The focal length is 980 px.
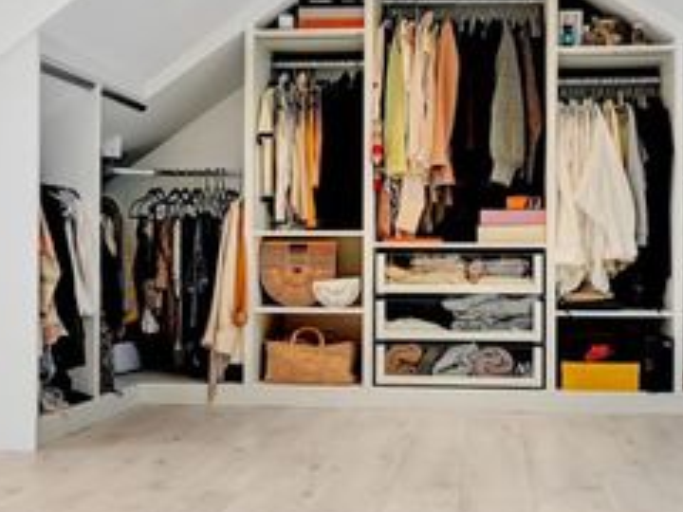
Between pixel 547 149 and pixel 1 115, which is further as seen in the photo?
pixel 547 149

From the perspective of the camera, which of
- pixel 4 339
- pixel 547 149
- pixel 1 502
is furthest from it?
pixel 547 149

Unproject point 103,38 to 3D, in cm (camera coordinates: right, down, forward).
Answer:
(-95, -88, 400)

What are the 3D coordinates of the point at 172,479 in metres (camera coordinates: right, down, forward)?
(-0.52, 0.69, 3.16)

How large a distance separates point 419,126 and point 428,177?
0.25 metres

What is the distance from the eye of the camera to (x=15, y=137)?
11.9 feet

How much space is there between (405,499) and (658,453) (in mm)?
1169

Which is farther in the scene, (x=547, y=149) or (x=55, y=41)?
(x=547, y=149)

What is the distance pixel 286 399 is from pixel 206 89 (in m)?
1.64

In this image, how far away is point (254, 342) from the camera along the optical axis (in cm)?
474

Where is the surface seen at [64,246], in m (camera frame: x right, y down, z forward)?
(-1.10, -0.05, 4.03)

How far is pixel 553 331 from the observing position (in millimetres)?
4509

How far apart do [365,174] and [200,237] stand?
88cm

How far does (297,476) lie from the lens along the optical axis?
3172 millimetres

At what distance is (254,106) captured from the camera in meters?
4.76

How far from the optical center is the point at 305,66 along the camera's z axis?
5.11 m

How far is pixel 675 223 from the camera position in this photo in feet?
14.6

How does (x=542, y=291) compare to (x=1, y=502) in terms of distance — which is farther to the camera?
(x=542, y=291)

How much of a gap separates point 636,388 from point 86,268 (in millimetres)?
2480

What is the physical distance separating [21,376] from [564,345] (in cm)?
246

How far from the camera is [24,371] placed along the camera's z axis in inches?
143

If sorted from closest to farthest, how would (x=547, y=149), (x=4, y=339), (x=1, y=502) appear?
(x=1, y=502) < (x=4, y=339) < (x=547, y=149)

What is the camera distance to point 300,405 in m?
4.62
